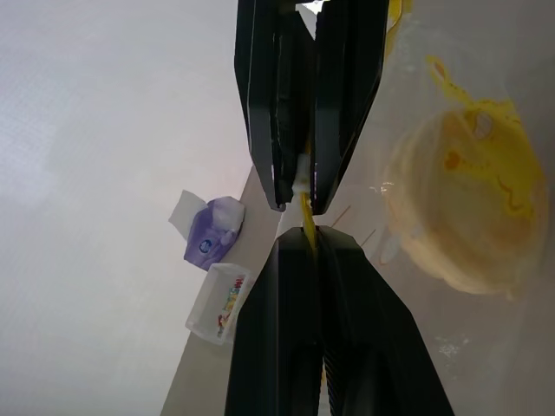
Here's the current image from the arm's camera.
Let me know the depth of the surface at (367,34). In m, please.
0.075 meters

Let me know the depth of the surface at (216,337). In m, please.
0.495 meters

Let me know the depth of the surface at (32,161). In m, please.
0.712 meters

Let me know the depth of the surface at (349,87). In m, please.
0.077 meters

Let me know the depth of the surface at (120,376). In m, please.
0.766 meters

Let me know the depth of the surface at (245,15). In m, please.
0.081 meters

